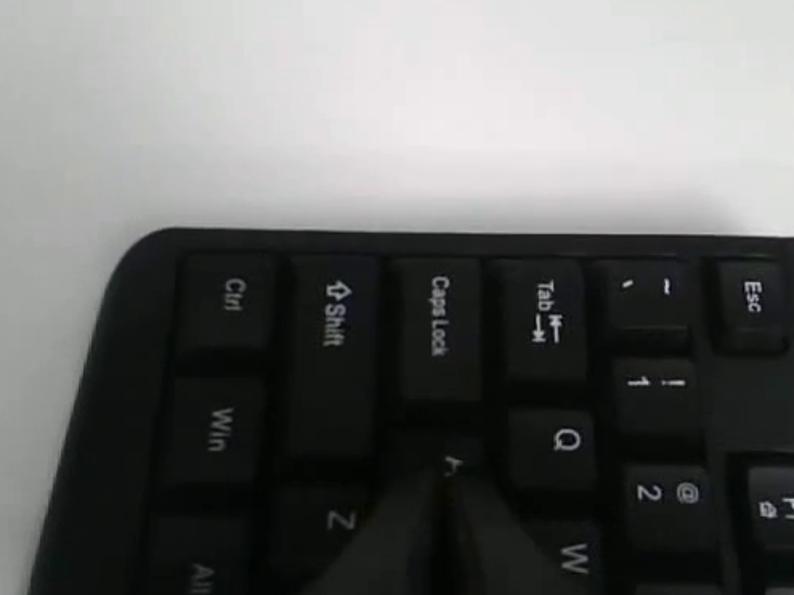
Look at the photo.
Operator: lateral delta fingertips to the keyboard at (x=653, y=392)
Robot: right: 3.8 cm
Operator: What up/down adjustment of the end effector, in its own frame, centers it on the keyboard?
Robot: up: 1.7 cm
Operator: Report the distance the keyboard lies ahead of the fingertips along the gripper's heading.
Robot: around 2.5 cm
